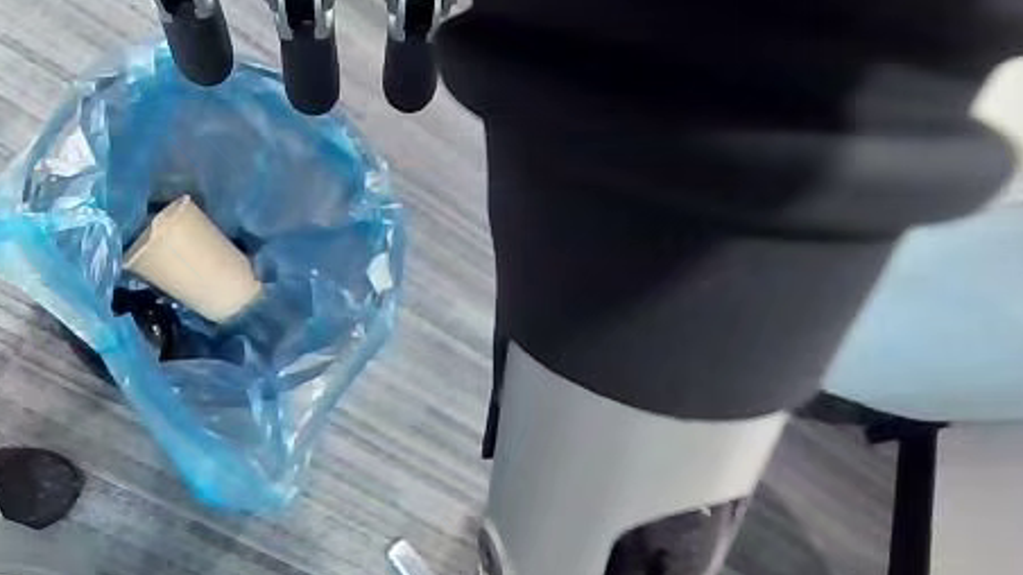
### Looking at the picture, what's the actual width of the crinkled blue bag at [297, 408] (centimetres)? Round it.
Close to 28 cm.

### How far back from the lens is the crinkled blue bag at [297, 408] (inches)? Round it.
Depth: 19 in.

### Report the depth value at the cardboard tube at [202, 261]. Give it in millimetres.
About 515 mm from the camera.

